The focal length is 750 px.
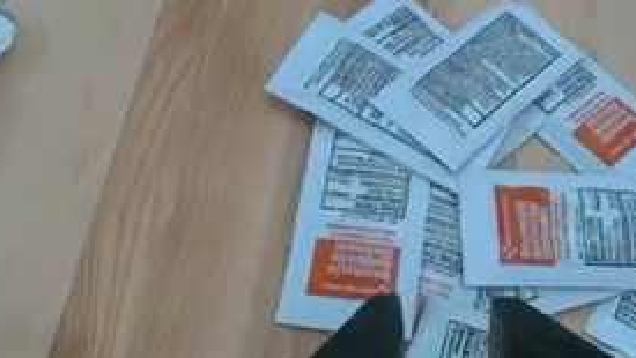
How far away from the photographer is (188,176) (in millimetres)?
200

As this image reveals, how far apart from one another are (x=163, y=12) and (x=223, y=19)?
0.02 meters

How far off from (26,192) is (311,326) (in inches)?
3.16

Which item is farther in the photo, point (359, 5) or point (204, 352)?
point (359, 5)

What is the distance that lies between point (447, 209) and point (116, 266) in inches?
3.32

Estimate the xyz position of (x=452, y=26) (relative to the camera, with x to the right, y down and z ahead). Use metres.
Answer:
(0.041, -0.046, 0.228)

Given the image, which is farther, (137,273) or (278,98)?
(278,98)

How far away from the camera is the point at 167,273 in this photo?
0.615 feet

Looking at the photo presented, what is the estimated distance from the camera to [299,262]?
0.19m

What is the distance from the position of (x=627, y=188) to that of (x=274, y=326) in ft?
0.33

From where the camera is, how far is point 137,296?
0.18m

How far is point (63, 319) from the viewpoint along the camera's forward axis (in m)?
0.18

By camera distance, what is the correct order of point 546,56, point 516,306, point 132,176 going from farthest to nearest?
point 546,56
point 132,176
point 516,306

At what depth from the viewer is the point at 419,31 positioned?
0.22 m

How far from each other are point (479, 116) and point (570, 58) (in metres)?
0.04

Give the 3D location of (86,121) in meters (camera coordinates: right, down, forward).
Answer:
(-0.061, -0.015, 0.207)

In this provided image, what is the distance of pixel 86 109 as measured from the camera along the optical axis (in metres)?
0.21

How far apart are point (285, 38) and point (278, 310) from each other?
0.08m

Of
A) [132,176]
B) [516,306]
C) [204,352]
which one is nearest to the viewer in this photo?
[516,306]

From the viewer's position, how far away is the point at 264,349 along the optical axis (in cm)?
18.0

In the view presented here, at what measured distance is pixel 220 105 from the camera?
0.21 meters

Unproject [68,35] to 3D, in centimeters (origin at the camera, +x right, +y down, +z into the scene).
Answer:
(-7.0, -4.1, 21.9)
